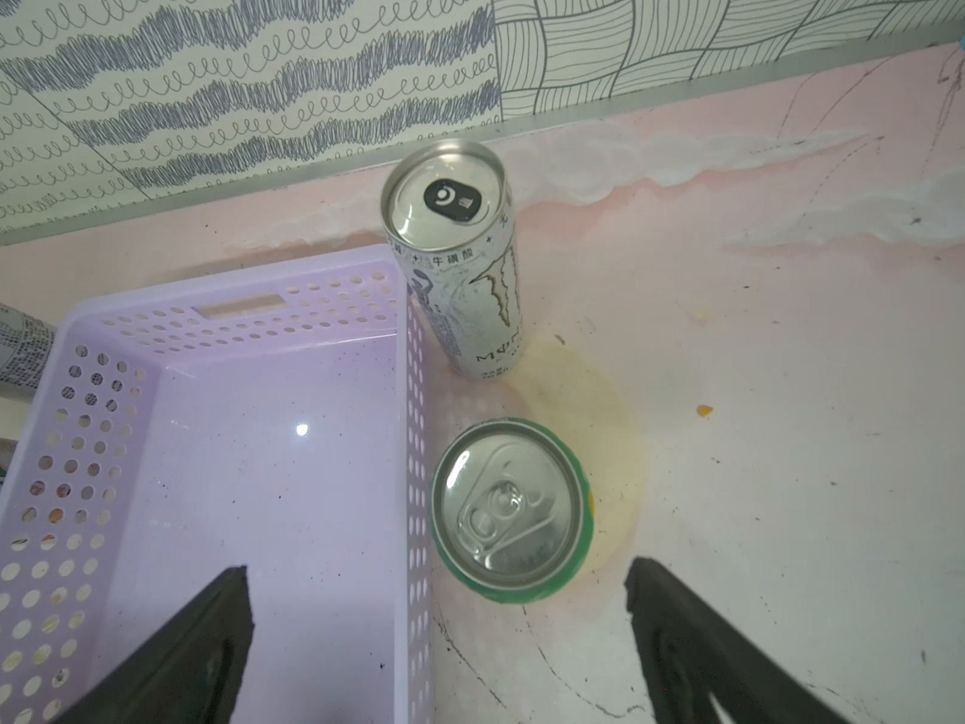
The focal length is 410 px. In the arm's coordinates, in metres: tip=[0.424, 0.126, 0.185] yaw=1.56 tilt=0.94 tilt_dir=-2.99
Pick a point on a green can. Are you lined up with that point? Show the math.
Green can: at (510, 508)
Spot straight below the gripper: (470, 581)
Offset right in the picture ≈ 0.016 m
Offset up in the picture ≈ 0.022 m
Picture right, in the arm's axes = (cos(yaw), sin(yaw)) = (cos(1.56), sin(1.56)) = (0.011, 1.000)
Picture up, in the arm's axes = (-sin(yaw), cos(yaw)) = (-1.000, 0.011)
Move = offset right * picture right + offset up * picture up = 0.016 * (0.011, 1.000) + 0.022 * (-1.000, 0.011) = (-0.022, 0.016) m
Target = tip + move = (0.424, 0.126) + (-0.022, 0.016) = (0.402, 0.142) m
Distance to move = sqrt((-0.022)^2 + 0.016^2) = 0.027 m
Lined up (within 0.02 m)? 0.027 >= 0.02, so no
